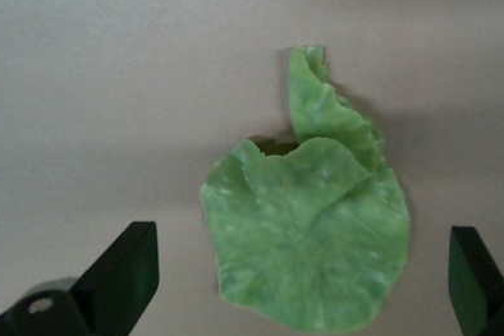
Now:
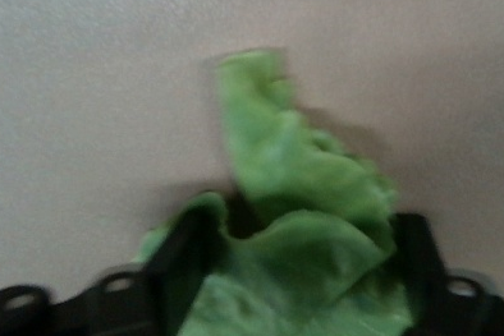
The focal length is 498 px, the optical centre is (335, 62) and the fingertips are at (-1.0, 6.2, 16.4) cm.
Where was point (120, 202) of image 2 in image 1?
[214, 132]
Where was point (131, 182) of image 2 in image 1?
[222, 120]
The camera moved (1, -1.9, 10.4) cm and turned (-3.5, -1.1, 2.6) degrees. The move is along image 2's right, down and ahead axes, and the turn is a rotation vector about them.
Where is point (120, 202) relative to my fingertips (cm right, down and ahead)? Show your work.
In image 1: (214, 132)
Lens distortion: small
Corrected for the turn = (214, 132) rotated by (3.5, 1.1, -2.6) degrees = (227, 106)
Parallax in x = 227 - 120 = 107 px
Pixels from centre = 227 - 335 = -108 px
Depth = (focal length * move right - pixels from centre * move ahead) / parallax = (498 * 1 - (-108) * 10.4) / 107 = (498 - (-1123.2)) / 107 = 1621.2 / 107 = 15.2 cm
Right of the camera = (x - centre x) * depth / focal length = (120 - 335) * 15.2 / 498 = -6.6 cm
Down from the camera = (y - centre y) * depth / focal length = (202 - 62) * 15.2 / 498 = 4.3 cm
Offset = (right, down, depth) - fingertips = (-6.6, 4.3, 15.2) - (-1.0, 6.2, 16.4) = (-5.6, -1.9, -1.2) cm
If I closed now, would that point be between the fingertips? no
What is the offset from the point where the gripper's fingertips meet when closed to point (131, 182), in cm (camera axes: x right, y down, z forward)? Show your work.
In image 1: (222, 120)
Lens distortion: small
Corrected for the turn = (222, 120) rotated by (3.5, 1.1, -2.6) degrees = (235, 94)
Parallax in x = 235 - 131 = 104 px
Pixels from centre = 235 - 335 = -100 px
Depth = (focal length * move right - pixels from centre * move ahead) / parallax = (498 * 1 - (-100) * 10.4) / 104 = (498 - (-1040)) / 104 = 1538 / 104 = 14.8 cm
Right of the camera = (x - centre x) * depth / focal length = (131 - 335) * 14.8 / 498 = -6.1 cm
Down from the camera = (y - centre y) * depth / focal length = (182 - 62) * 14.8 / 498 = 3.6 cm
Offset = (right, down, depth) - fingertips = (-6.1, 3.6, 14.8) - (-1.0, 6.2, 16.4) = (-5.1, -2.6, -1.6) cm
If I closed now, would that point be between the fingertips? no
